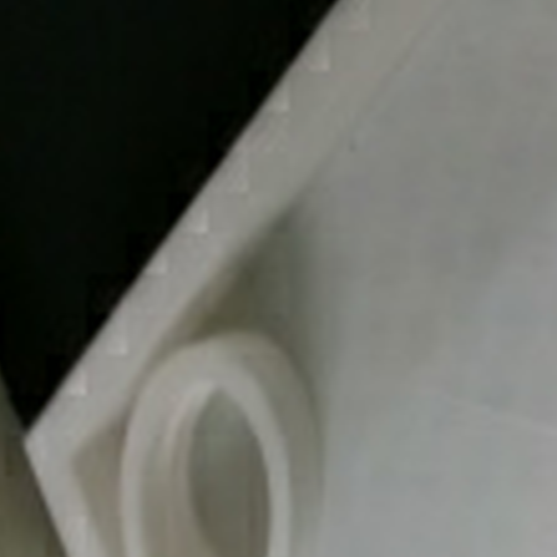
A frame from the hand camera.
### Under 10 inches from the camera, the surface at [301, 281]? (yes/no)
Yes

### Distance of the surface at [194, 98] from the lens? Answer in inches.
~7.0 inches

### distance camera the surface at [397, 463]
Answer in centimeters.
~16.4 centimeters

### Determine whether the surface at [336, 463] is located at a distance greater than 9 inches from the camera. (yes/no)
No

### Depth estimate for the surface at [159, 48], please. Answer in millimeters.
~180 millimeters

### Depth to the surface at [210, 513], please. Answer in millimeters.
~174 millimeters

